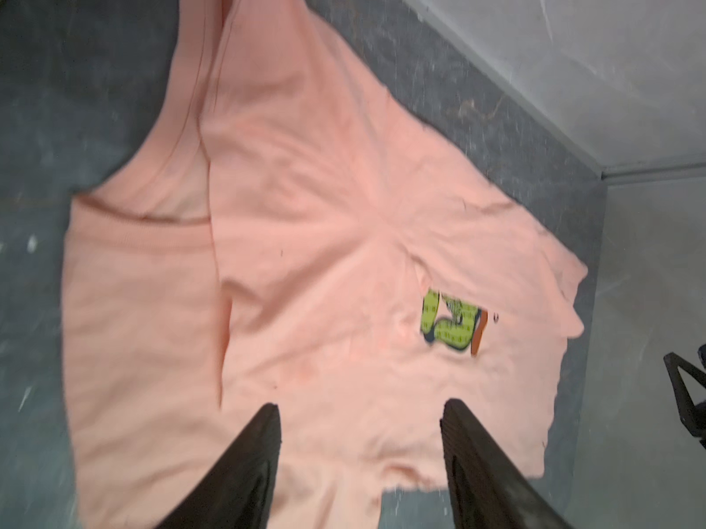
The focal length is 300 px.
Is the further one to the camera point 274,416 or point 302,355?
point 302,355

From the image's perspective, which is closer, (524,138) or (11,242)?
(11,242)

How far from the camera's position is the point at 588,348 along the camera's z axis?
653mm

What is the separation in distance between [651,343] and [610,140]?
0.383 m

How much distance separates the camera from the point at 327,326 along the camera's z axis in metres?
0.260

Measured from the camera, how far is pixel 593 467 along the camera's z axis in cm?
63.0

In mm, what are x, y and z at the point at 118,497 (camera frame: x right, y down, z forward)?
(-143, 134, 192)

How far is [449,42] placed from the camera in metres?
0.317

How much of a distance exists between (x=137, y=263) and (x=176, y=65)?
0.119 metres

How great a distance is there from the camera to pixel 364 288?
279mm

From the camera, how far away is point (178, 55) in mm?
187

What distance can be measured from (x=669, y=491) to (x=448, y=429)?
79.1 centimetres

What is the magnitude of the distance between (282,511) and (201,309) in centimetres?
17.3

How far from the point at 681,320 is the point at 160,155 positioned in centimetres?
83.6

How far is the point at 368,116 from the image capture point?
26.7cm

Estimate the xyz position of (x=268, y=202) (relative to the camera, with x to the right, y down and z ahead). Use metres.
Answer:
(-0.063, -0.044, 0.224)

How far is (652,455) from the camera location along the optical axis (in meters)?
0.558

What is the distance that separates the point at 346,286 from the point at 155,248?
0.144 m

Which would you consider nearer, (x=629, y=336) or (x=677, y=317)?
(x=677, y=317)

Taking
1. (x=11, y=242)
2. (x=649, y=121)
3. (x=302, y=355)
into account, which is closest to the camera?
(x=11, y=242)

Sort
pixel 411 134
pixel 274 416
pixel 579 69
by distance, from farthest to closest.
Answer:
pixel 579 69 → pixel 411 134 → pixel 274 416

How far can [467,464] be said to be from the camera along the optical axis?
0.073 meters

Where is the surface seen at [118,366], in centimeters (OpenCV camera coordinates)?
(-14.1, 5.7, 18.5)
